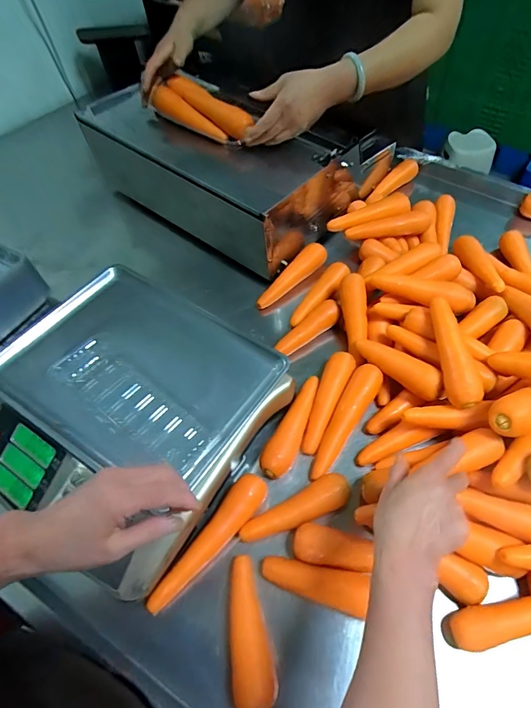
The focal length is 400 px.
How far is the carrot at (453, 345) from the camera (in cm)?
56.9
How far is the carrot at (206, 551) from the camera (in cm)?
49.1
